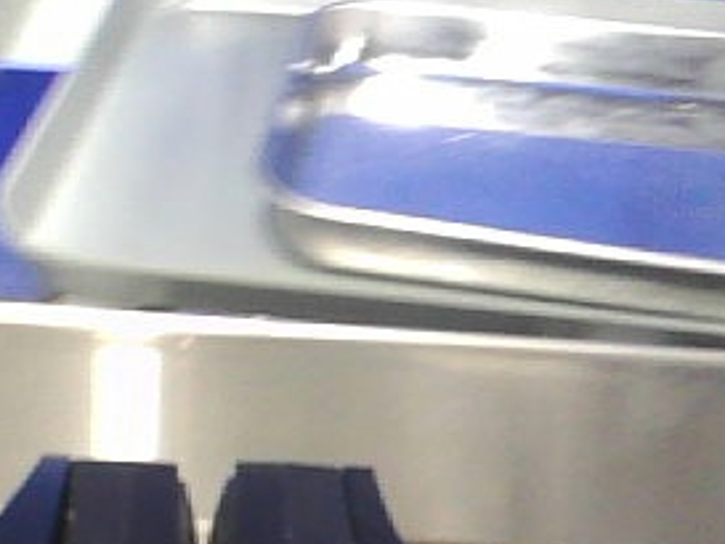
- depth difference (the spot at pixel (285,67) farther than the spot at pixel (553,425)): 15.5 centimetres
- depth to the spot at pixel (288,250): 38.6 centimetres
- farther target (the spot at pixel (572,65), the spot at pixel (572,333)): the spot at pixel (572,65)
- camera-to-spot at pixel (630,112) distance: 51.8 centimetres
